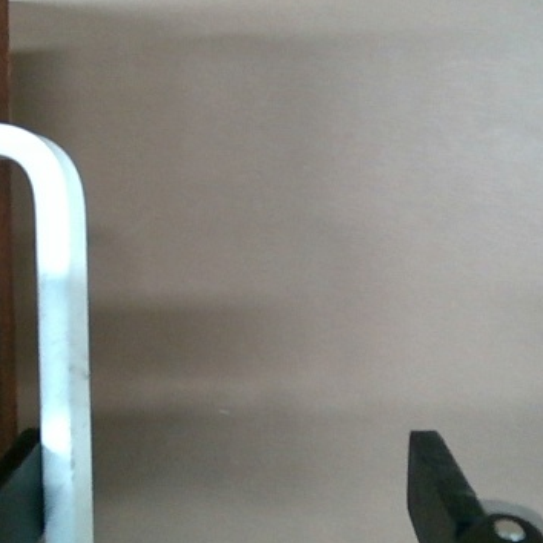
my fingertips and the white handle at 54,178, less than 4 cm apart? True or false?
false

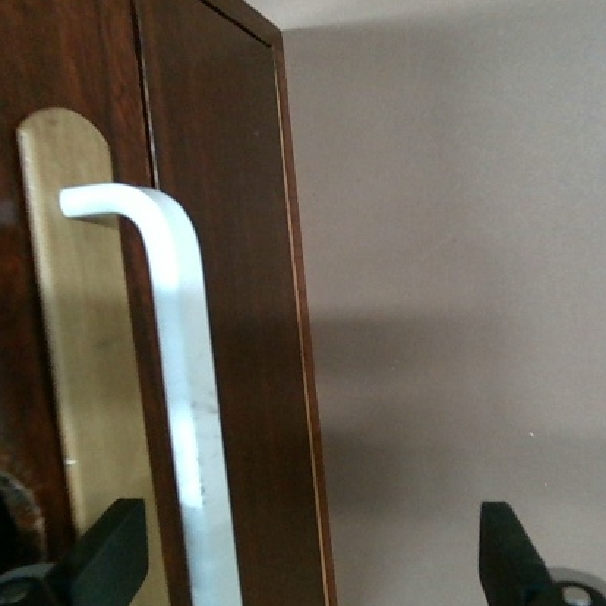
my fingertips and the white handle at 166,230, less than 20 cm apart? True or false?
true

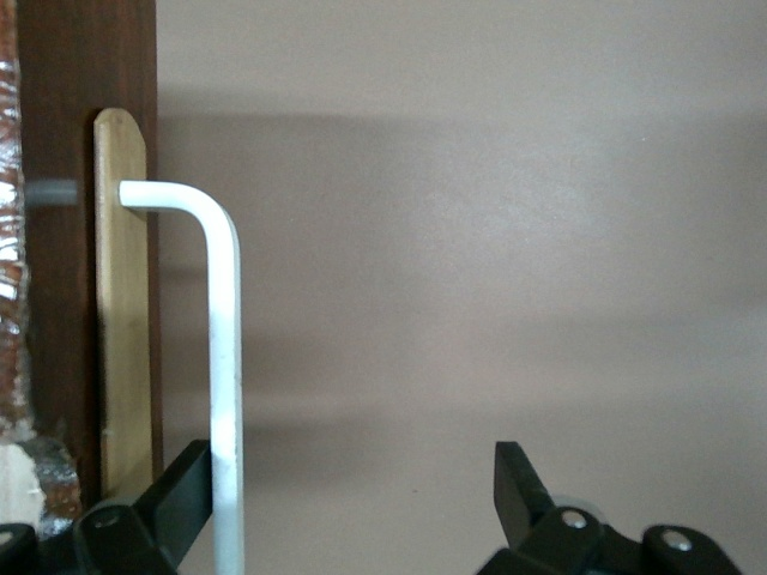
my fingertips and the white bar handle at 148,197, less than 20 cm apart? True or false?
true

